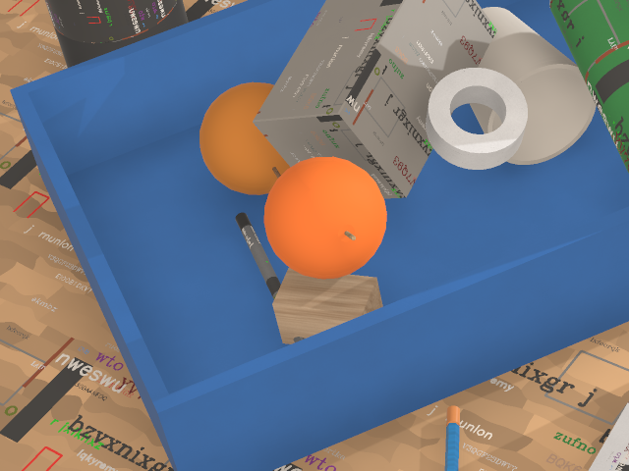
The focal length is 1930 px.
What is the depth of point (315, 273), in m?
1.049
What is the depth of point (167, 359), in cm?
109.5
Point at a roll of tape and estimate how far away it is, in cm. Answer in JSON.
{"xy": [486, 94], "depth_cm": 109.9}
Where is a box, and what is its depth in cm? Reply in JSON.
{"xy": [371, 83], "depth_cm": 107.3}
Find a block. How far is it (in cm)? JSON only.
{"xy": [321, 302], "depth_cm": 106.1}
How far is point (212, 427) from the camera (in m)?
0.989
